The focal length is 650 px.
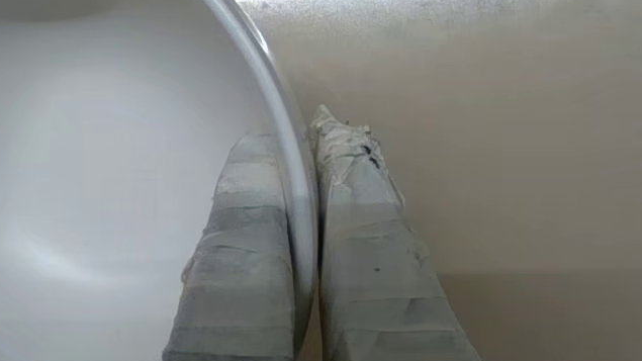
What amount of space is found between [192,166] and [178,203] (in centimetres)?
1.1

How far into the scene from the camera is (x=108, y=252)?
16.3 cm

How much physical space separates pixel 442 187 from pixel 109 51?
0.340 feet

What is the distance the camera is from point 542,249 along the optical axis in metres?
0.198

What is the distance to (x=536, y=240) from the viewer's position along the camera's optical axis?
198mm

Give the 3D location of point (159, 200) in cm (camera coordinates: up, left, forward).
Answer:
(-0.5, 4.1, 16.2)

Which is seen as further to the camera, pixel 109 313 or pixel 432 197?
pixel 432 197

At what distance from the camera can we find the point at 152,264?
0.162 metres

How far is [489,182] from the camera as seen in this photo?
197mm

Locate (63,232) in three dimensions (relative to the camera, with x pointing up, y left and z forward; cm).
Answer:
(-1.3, 6.7, 16.2)

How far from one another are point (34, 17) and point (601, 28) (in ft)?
0.497

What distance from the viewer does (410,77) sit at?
19.7 centimetres

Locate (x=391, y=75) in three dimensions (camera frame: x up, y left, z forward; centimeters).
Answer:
(3.1, -2.0, 19.7)

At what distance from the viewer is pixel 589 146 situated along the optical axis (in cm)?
19.5

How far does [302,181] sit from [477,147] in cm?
10.2

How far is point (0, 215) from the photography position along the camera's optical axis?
0.158 metres

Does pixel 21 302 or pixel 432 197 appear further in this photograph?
pixel 432 197

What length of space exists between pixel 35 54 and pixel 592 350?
0.173m

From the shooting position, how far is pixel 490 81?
19.6 centimetres

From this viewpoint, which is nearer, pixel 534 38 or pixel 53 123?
pixel 53 123

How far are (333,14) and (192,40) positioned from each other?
0.068 meters
